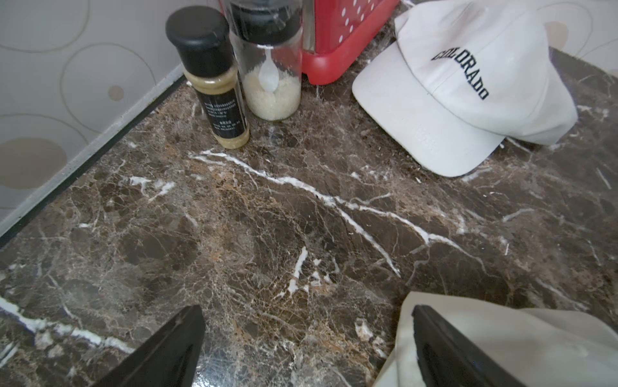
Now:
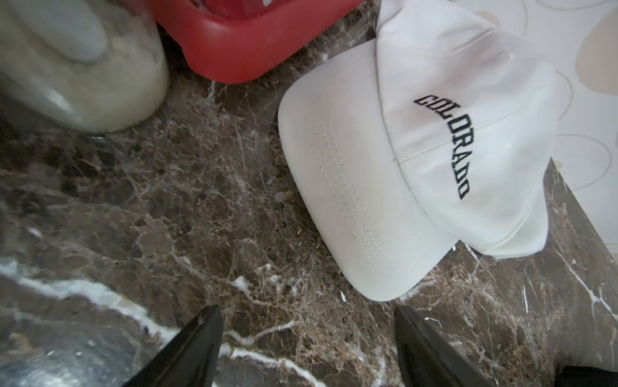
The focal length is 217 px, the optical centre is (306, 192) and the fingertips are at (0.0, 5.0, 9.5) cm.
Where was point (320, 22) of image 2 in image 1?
[363, 42]
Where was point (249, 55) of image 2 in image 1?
[335, 66]
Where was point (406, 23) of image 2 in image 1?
[413, 23]
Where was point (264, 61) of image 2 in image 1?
[341, 68]
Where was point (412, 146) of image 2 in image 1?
[436, 81]
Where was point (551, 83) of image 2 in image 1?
[527, 10]
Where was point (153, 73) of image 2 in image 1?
[298, 87]
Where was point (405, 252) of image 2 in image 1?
[454, 143]
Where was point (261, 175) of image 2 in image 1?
[350, 124]
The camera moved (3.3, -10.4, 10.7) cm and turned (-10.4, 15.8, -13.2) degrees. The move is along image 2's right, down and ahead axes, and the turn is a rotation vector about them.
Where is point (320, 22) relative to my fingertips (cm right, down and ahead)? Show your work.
Match in image 1: (363, 42)
Lens distortion: small, but non-square pixels can throw off triangulation
Depth by eye ≈ 14.0 cm
Right of the camera ≈ 0.9 cm
Down from the camera ≈ -10.3 cm
From the fingertips = (right, down, depth) − fingertips = (0.9, -10.3, 14.0) − (0.0, 5.0, 9.5) = (0.9, -15.3, 4.5) cm
Between the fingers? no
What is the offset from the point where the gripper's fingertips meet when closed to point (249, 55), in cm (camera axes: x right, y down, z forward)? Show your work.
Match in image 1: (335, 66)
Lens distortion: small
Corrected for the turn = (335, 66) rotated by (10.4, -15.8, 13.2) degrees = (311, 14)
Disparity in x = 311 − 249 = 62 px
Pixels from centre = 311 − 306 = 5 px
Depth = (focal length × move right − pixels from centre × move ahead) ÷ disparity = (217 × 3.3 − 5 × 10.7) ÷ 62 = (716.1 − 53.5) ÷ 62 = 662.6 ÷ 62 = 10.7 cm
Right of the camera ≈ -2.8 cm
Down from the camera ≈ -6.4 cm
From the fingertips = (right, down, depth) − fingertips = (-2.8, -6.4, 10.7) − (0.0, 5.0, 9.5) = (-2.8, -11.4, 1.2) cm
Between the fingers? no
